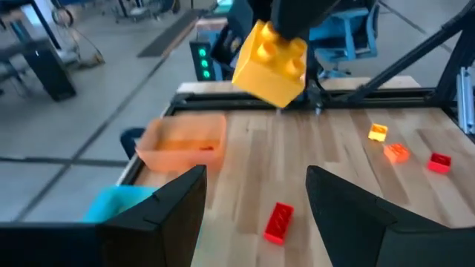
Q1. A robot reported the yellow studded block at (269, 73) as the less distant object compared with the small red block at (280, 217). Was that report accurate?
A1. yes

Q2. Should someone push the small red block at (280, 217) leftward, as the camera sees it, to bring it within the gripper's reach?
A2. yes

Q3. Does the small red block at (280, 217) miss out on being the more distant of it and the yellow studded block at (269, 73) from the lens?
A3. no

